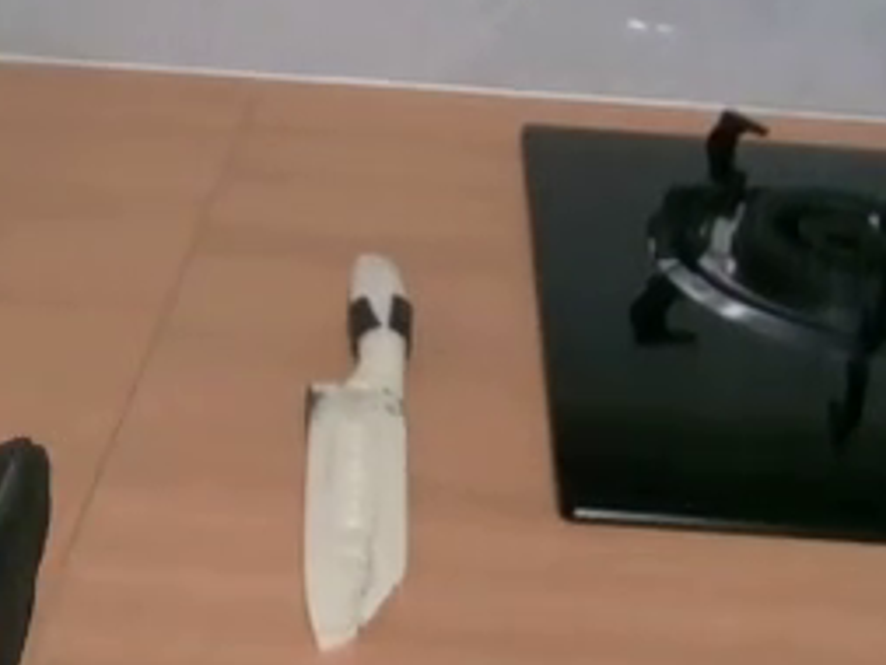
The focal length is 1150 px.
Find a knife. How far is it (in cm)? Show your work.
Location: (358, 442)
Opposite edges: (310, 451), (405, 454)
Span in pixels = sqrt((405 - 310)**2 + (454 - 451)**2) = 95 px
Real span ~ 4.0 cm
Depth = focal length * real span / span in pixels = 1150 * 4.0 / 95 = 48.4 cm
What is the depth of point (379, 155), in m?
0.76
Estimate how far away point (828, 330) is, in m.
0.61
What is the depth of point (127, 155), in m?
0.73
